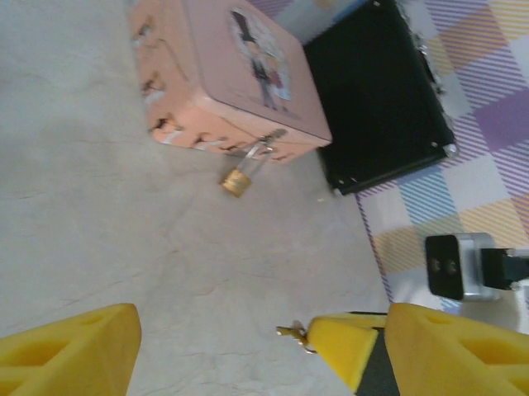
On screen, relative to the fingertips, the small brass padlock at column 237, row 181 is higher.
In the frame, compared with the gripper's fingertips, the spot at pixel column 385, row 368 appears lower.
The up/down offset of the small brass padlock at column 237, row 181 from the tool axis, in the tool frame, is 2.9 in down.
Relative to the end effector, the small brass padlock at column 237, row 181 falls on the left.
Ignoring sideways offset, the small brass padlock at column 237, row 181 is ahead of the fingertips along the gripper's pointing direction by 11.0 in.
